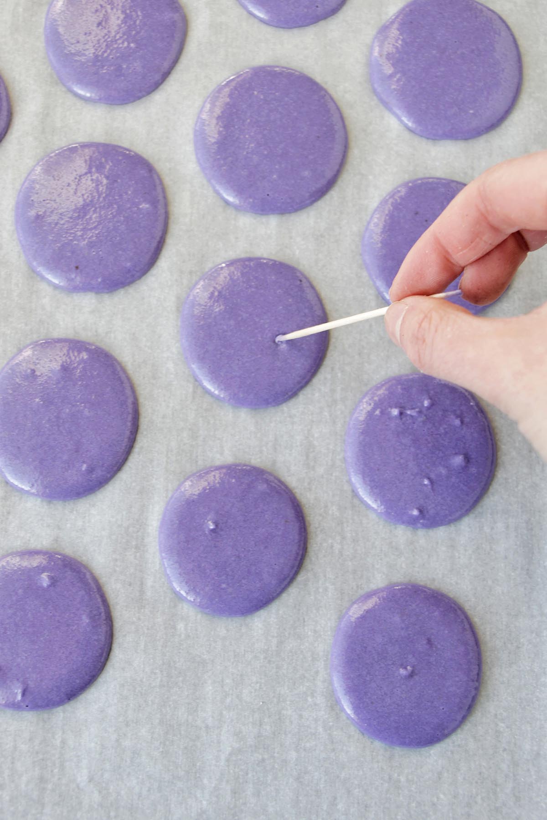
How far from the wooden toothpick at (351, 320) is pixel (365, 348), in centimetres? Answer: 2.9
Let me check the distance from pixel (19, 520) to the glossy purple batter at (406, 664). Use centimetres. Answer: 11.5
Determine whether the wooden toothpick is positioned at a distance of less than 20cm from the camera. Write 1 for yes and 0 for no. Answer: 0
